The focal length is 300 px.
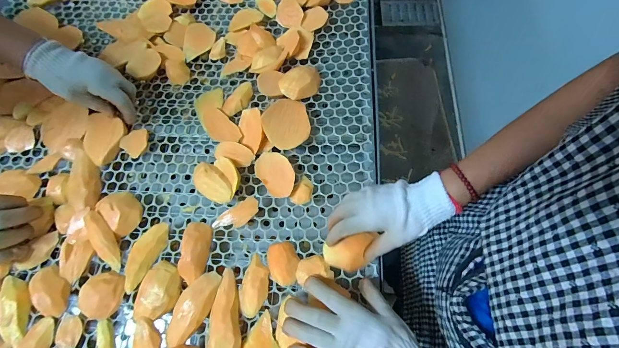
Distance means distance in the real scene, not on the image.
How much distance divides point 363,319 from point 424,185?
17.9 centimetres

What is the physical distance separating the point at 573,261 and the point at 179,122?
549mm

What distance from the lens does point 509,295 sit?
0.761 ft

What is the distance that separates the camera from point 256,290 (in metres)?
0.425

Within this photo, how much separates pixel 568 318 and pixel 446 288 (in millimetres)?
155

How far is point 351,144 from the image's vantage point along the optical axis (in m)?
0.512

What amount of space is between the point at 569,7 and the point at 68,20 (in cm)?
154.6

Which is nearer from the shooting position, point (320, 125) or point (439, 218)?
point (439, 218)

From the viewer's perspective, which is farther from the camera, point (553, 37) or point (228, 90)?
point (553, 37)

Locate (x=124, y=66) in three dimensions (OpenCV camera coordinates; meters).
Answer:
(-0.353, -0.205, 0.571)

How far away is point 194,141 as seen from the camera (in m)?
0.527

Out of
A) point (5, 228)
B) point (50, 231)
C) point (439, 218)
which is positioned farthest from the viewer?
point (50, 231)

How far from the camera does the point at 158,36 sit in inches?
23.57

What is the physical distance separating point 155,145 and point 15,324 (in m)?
0.313

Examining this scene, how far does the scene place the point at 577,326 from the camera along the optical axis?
0.181 meters

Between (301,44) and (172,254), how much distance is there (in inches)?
17.57

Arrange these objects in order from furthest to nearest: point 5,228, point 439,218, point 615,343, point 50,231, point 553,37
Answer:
point 553,37 → point 50,231 → point 5,228 → point 439,218 → point 615,343

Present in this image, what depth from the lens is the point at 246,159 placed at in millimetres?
499

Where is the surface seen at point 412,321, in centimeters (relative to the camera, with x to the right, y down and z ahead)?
(17.5, 25.1, 51.1)

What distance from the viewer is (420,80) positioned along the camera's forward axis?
4.912 feet

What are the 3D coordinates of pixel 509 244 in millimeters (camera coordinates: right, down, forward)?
(165, 58, 246)

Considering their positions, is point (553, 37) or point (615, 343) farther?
point (553, 37)

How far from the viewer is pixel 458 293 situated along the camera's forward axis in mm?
300
